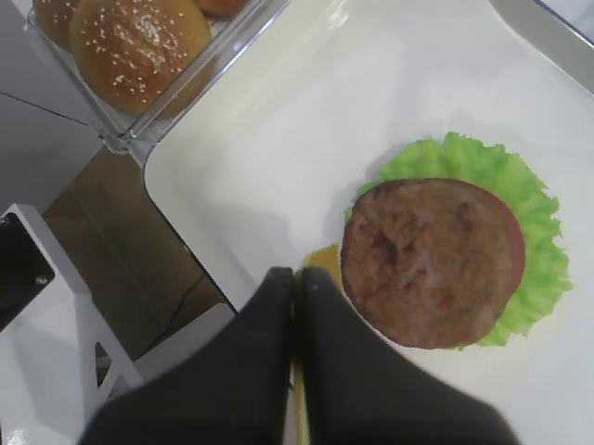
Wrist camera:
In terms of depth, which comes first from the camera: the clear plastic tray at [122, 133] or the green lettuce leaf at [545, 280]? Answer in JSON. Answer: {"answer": "green lettuce leaf"}
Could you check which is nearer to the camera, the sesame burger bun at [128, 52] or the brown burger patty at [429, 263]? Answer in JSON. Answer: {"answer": "brown burger patty"}
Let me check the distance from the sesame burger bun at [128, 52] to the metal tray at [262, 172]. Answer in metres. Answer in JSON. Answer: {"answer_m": 0.118}
